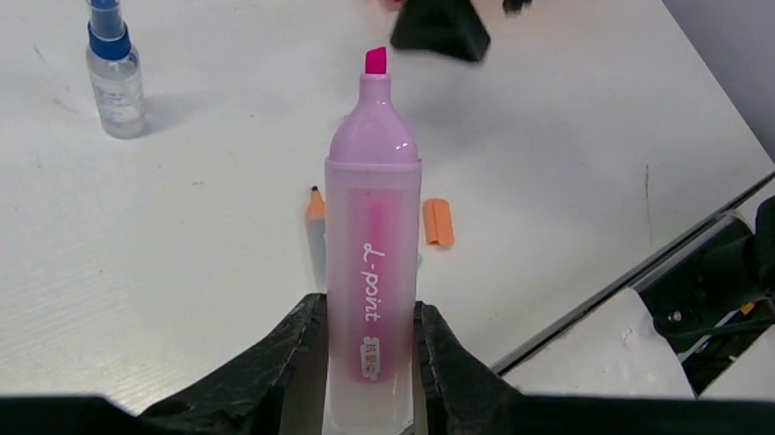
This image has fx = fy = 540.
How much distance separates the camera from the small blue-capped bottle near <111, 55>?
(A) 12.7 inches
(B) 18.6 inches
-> A
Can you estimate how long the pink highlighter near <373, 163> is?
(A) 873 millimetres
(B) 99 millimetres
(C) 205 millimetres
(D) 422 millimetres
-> B
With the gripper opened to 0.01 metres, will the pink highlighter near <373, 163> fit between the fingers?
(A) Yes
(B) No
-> B
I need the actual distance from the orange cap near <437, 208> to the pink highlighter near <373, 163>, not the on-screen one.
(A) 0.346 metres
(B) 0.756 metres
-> A
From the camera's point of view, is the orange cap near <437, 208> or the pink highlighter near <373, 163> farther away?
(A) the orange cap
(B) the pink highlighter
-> A
